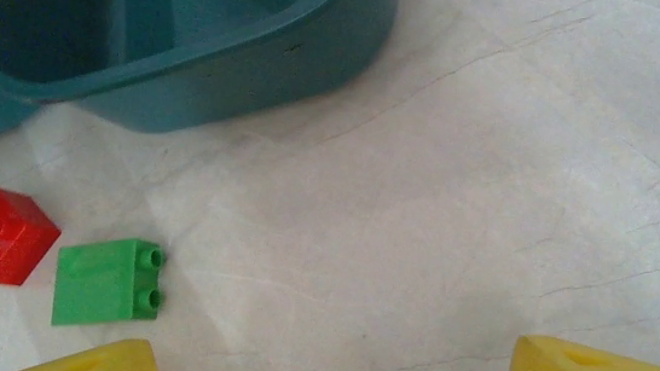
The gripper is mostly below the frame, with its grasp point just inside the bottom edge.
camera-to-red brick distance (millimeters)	198
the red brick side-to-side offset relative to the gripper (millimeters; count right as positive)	-138
